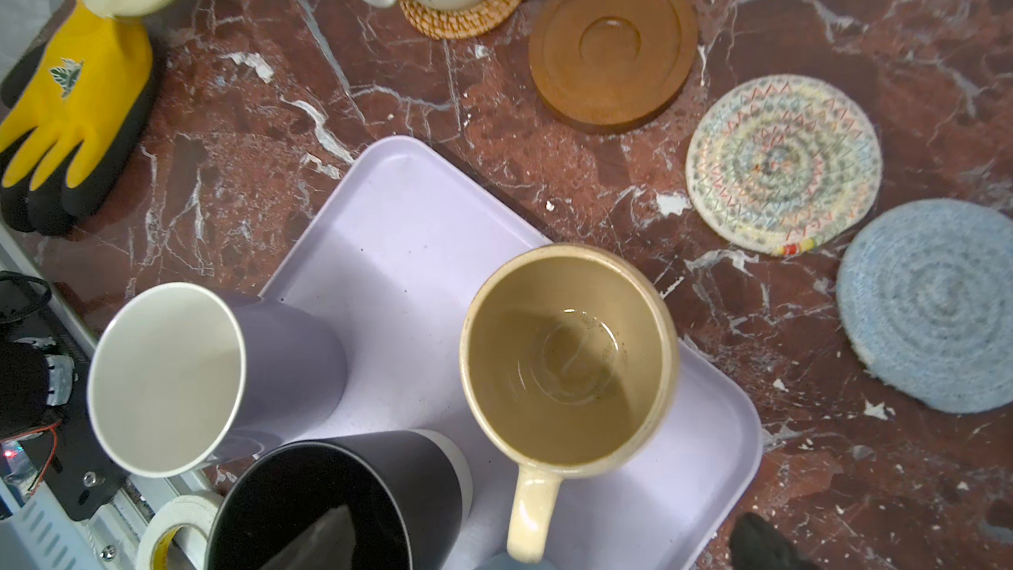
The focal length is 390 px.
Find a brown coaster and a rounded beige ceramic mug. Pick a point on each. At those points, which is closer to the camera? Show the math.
Brown coaster: pixel (614, 37), depth ≈ 26.3 cm
Rounded beige ceramic mug: pixel (567, 335), depth ≈ 23.2 cm
Depths: 23.2 < 26.3
Closer: rounded beige ceramic mug
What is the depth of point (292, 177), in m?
0.30
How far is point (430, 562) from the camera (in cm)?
16.0
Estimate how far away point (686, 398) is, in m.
0.23
